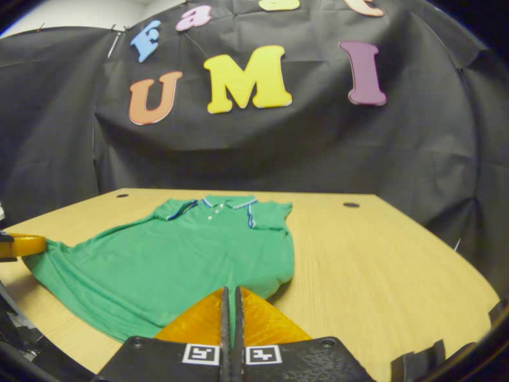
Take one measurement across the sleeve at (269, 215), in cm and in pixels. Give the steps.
True size ≈ 9.2 cm
Edge pixels: (249, 215), (287, 215)
Size in the image = 287 - 249 = 38 px
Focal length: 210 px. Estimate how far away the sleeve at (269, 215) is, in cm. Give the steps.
Depth = focal length * true size / size in the image = 210 * 9.2 / 38 = 50.8 cm
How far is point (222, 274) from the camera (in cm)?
29.4
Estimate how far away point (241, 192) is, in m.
0.813
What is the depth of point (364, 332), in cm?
14.6
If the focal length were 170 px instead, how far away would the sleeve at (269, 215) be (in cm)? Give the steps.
Depth = focal length * true size / size in the image = 170 * 9.2 / 38 = 41.2 cm
